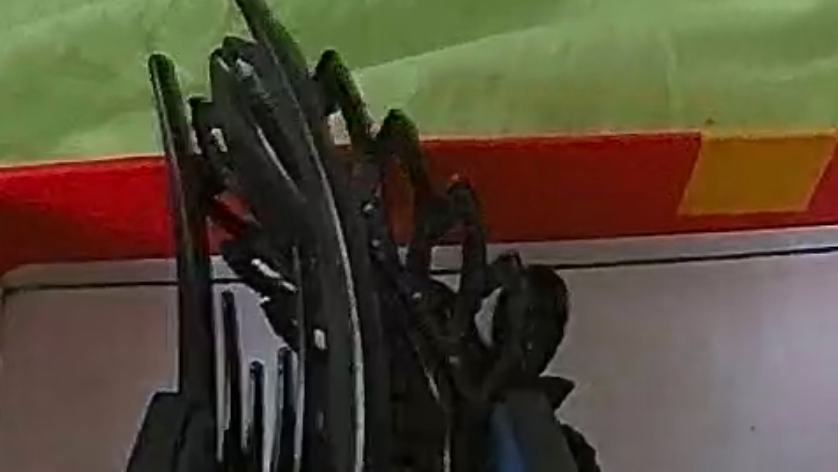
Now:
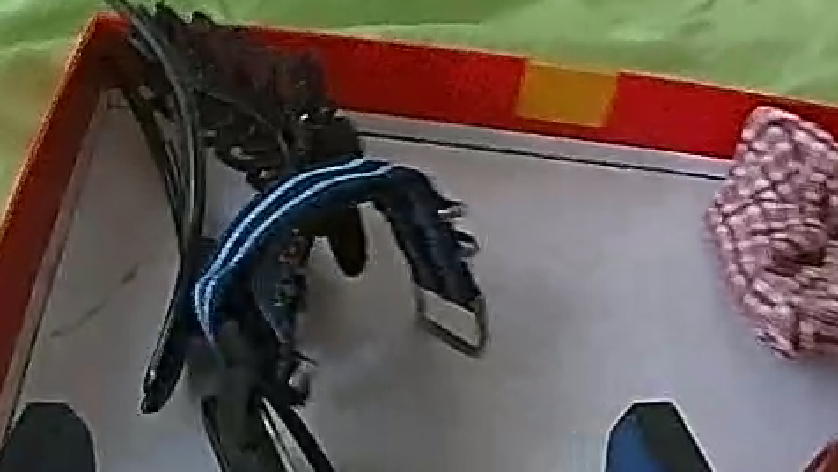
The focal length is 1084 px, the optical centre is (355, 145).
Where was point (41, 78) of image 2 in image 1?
out of view
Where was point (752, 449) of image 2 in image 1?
out of view
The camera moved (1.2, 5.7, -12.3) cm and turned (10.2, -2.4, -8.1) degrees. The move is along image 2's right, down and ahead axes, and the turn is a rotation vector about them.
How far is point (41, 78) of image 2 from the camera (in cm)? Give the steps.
Match in image 1: out of view, so can't triangulate
Estimated depth ≈ 27.6 cm
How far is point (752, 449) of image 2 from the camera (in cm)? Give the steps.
Match in image 1: out of view, so can't triangulate
Estimated depth ≈ 22.3 cm
